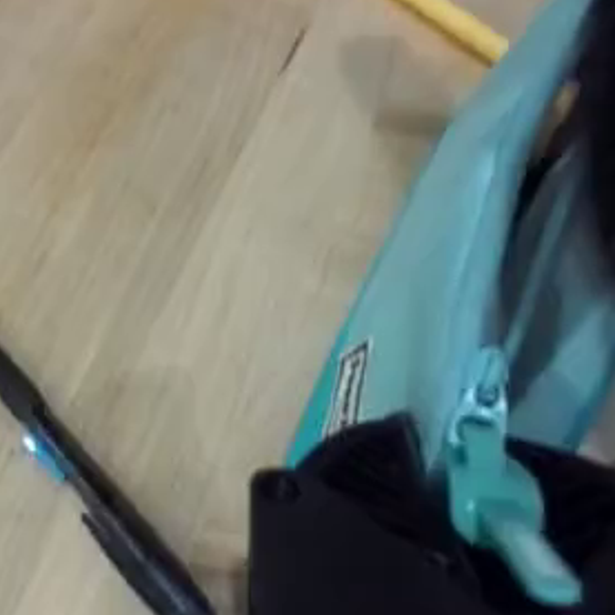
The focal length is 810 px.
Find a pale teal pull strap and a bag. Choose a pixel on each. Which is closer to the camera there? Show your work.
Pale teal pull strap: at (502, 487), depth ≈ 16.8 cm
Bag: at (420, 314), depth ≈ 19.6 cm
Comparison: 16.8 < 19.6
Closer to the camera: pale teal pull strap
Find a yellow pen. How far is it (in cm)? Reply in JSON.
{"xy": [442, 14], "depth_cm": 34.6}
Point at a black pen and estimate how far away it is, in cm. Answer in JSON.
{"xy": [87, 487], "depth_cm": 26.6}
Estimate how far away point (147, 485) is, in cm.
27.4
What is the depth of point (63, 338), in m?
0.30
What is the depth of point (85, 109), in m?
0.34
